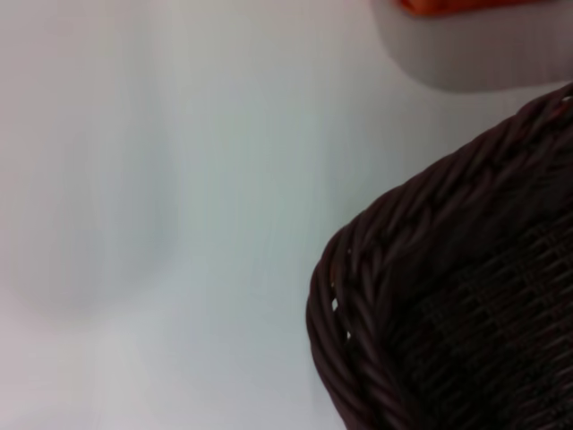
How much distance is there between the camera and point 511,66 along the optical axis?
0.266 metres

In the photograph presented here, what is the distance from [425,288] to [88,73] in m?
0.182

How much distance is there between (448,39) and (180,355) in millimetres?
194

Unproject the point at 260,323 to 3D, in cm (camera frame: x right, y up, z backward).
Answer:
(-1.4, -4.6, -23.3)

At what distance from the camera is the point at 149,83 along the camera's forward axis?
0.255m

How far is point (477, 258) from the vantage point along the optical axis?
0.236 m

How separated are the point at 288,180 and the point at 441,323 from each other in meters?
0.091

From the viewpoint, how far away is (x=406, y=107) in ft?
0.849

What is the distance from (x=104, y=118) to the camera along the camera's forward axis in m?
0.250

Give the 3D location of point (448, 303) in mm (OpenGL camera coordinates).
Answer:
(66, -37, -232)

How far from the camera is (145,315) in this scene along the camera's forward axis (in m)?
0.232

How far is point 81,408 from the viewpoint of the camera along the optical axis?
222 mm

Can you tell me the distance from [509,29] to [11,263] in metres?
0.256

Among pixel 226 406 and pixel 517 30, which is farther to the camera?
pixel 517 30

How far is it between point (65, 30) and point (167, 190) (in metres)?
0.093

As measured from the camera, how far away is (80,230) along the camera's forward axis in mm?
238

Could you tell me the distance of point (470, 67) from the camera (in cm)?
26.5

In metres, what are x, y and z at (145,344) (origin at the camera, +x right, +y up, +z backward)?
(-0.062, -0.054, -0.229)
